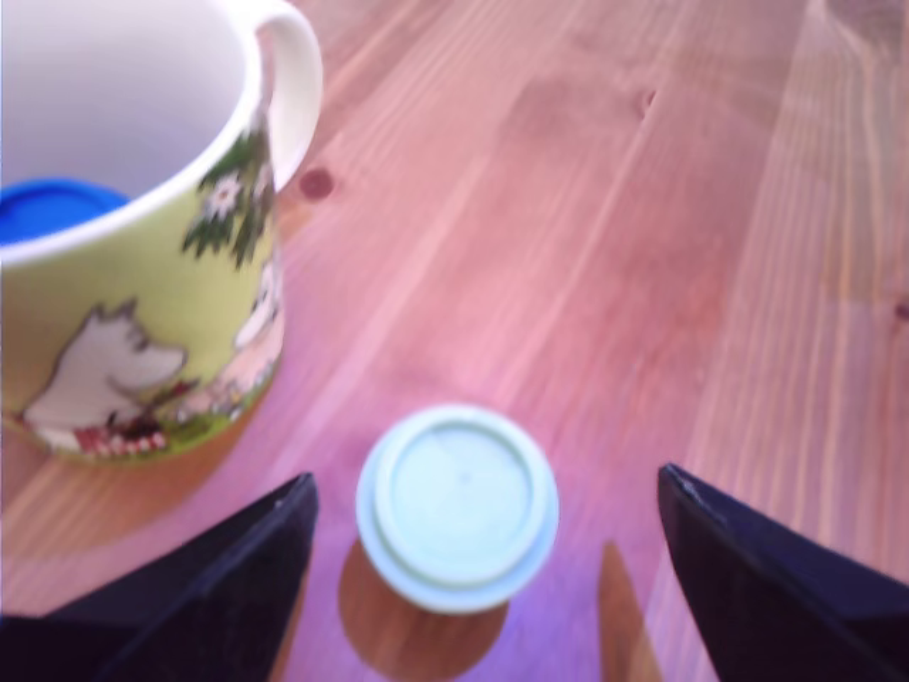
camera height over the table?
150 millimetres
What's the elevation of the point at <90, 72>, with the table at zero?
58 millimetres
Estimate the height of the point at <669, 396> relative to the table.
0 millimetres
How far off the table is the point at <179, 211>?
76 millimetres
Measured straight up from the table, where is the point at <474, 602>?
38 millimetres
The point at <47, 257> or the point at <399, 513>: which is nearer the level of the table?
The point at <399, 513>
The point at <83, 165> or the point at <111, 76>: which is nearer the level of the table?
The point at <83, 165>
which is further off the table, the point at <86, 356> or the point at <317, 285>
The point at <86, 356>
